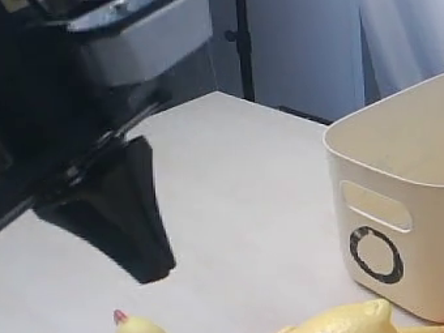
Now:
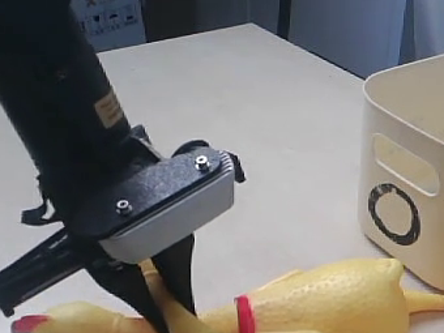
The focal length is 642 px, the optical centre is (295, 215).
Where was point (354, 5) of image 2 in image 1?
[314, 56]
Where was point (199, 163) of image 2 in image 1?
moved
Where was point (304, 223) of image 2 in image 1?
[293, 278]
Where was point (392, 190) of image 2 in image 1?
[369, 232]
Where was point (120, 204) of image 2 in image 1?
moved
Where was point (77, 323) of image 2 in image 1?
out of view
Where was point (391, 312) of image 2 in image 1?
out of view
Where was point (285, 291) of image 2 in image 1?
out of view
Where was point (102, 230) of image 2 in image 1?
moved
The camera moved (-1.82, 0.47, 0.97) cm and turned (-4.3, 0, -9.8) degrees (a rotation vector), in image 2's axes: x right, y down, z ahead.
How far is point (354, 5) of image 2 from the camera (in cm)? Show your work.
In image 1: (314, 56)
Lens distortion: small
Corrected for the turn = (314, 56) rotated by (4.3, 0, 9.8) degrees = (346, 10)
Shift in x = 346 - 354 = -8 px, too small to triangulate
Depth by eye: about 144.7 cm
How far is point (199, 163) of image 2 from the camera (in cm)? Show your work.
In image 1: it moved, so can't triangulate
Depth by eye: about 31.3 cm
